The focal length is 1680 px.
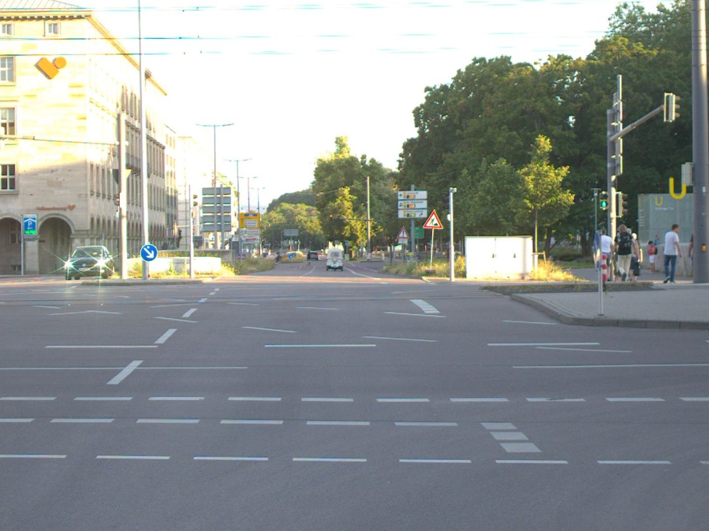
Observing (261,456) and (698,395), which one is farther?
(698,395)

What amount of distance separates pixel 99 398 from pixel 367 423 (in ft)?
10.4

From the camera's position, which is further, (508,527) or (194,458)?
(194,458)

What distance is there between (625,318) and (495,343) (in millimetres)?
3804

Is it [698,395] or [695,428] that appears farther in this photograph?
[698,395]

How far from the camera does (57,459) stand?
11790 millimetres

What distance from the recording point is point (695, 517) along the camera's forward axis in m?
9.95

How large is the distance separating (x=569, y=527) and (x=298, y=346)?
45.1 feet

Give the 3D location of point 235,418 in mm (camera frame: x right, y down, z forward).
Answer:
(-1037, 1327, 14610)

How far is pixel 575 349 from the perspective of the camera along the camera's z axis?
22.1 metres

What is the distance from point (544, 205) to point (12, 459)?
6114 cm

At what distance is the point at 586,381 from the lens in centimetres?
1793

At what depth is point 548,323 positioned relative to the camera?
2711 centimetres

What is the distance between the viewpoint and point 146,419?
14510 millimetres

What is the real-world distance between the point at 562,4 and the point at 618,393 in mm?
23043

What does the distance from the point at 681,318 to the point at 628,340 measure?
100 inches

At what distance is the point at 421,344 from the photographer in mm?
23303

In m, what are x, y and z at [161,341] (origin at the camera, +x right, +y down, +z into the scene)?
(-2.81, 1.10, 24.43)

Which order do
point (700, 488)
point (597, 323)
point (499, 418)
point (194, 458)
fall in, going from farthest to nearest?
1. point (597, 323)
2. point (499, 418)
3. point (194, 458)
4. point (700, 488)

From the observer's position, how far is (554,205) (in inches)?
2848

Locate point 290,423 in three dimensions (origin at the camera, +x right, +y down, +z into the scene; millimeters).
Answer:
(-546, 1336, 14313)

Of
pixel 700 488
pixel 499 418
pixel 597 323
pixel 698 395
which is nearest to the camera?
pixel 700 488

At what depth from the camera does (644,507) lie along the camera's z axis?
10262mm
